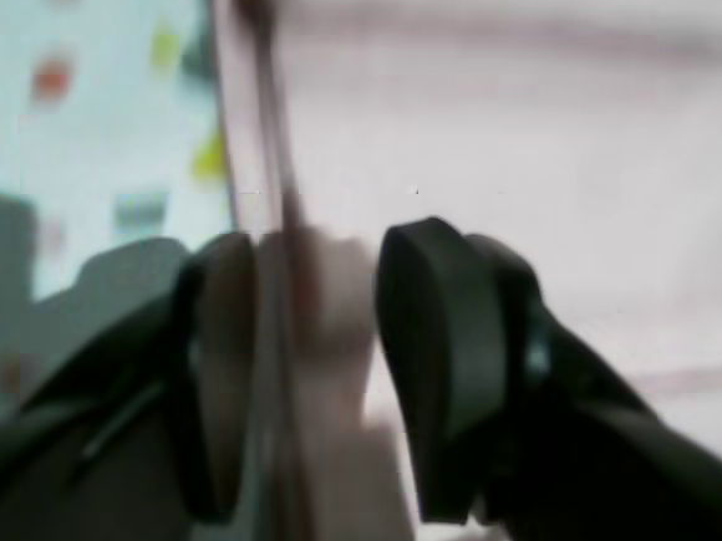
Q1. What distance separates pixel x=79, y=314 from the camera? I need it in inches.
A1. 5.9

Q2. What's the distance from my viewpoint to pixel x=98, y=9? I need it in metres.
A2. 0.165

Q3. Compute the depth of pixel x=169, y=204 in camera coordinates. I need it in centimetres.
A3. 15.9

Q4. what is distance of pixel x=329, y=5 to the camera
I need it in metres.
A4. 0.175

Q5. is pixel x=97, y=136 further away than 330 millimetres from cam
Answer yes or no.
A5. No.

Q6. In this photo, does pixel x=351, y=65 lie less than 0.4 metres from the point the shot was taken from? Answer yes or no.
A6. Yes.

